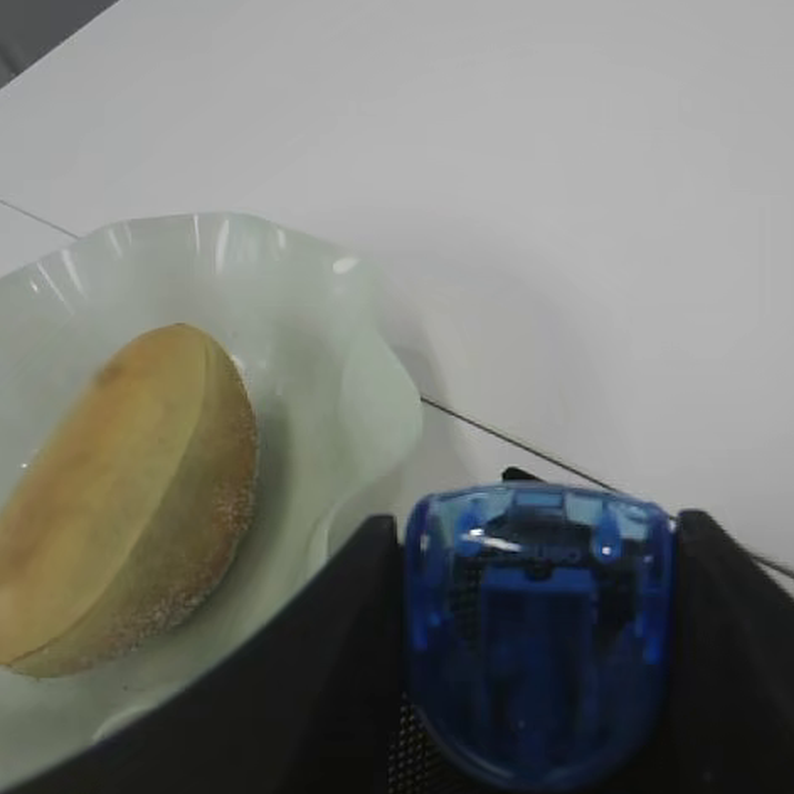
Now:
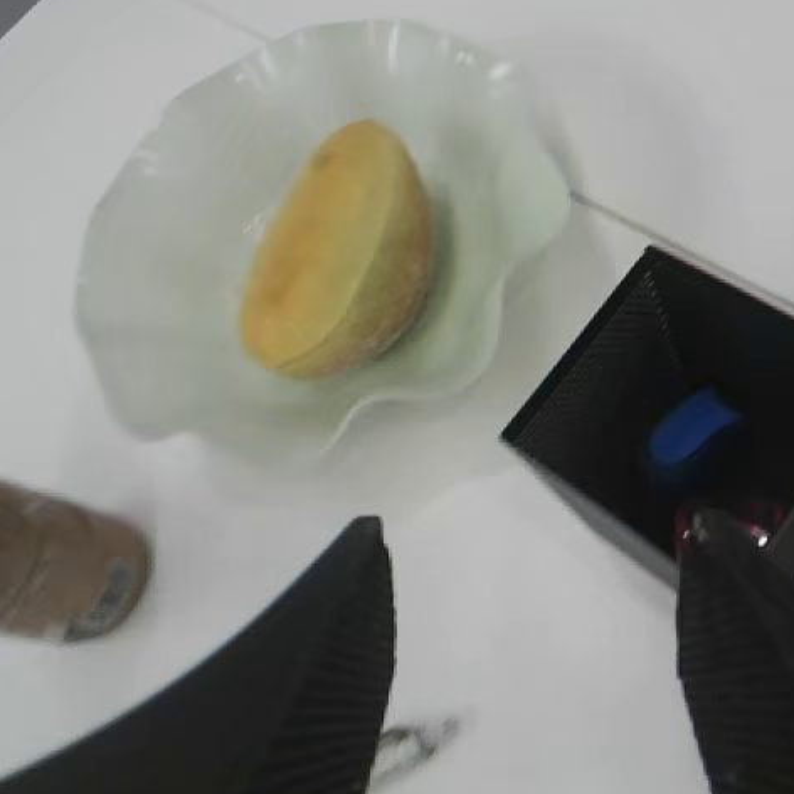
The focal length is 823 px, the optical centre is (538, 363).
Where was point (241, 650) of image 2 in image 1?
on the gripper
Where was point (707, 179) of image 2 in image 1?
[587, 381]
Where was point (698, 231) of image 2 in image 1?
[582, 442]
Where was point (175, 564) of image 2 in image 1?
out of view
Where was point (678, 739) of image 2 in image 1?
out of view
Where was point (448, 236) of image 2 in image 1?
[283, 459]
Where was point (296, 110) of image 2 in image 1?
[100, 317]
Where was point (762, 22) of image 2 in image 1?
[634, 216]
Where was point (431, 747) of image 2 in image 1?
out of view
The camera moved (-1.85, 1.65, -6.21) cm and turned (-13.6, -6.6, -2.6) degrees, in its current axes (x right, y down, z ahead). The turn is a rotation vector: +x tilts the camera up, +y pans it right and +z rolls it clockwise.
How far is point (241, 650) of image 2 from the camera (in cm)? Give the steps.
Same point in image 1: it moves with the camera, so can't triangulate
Estimated depth ≈ 8.3 cm
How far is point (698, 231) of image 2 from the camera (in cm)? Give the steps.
Same point in image 1: (582, 442)
Lens distortion: small
Without the rotation = (582, 442) rotated by (13.6, 6.6, 2.6) degrees = (680, 249)
Disparity in x = 680 - 698 = -18 px
Pixels from centre = 680 - 538 = 142 px
Depth = (focal length × move right - pixels from centre × move ahead) / disparity = (823 × (-1.85) - 142 × (-6.21)) / (-18) = (-1522.55 - (-881.82)) / (-18) = -640.73 / (-18) = 35.6 cm
